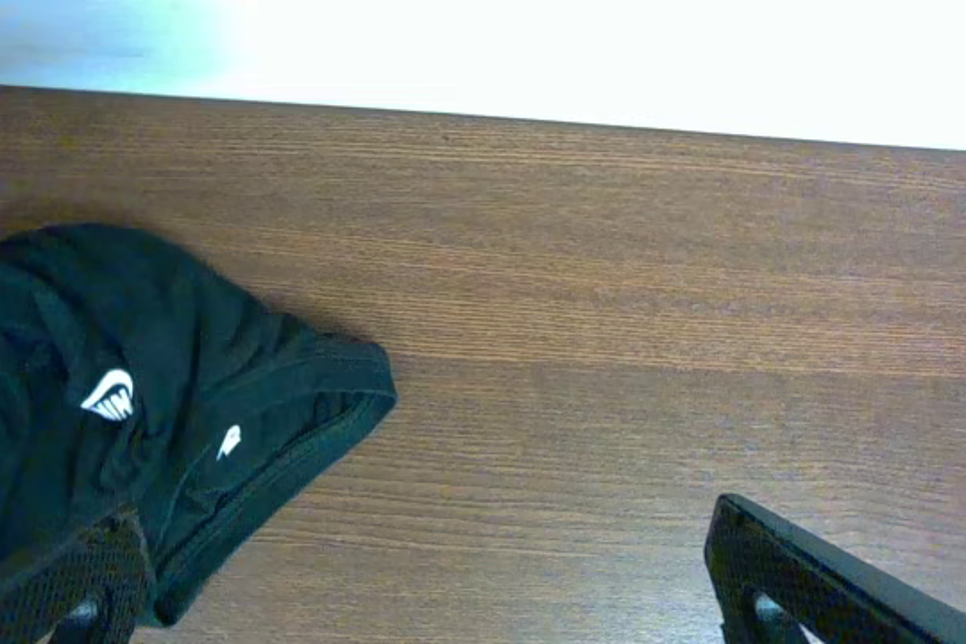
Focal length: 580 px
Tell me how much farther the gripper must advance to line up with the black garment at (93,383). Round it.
About 0.17m along the axis.
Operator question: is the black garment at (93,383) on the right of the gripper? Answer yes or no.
no
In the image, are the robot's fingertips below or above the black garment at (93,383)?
In the image, the robot's fingertips are below the black garment at (93,383).
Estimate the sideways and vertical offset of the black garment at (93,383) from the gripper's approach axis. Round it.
The gripper should go 0.17m left and 0.08m down.
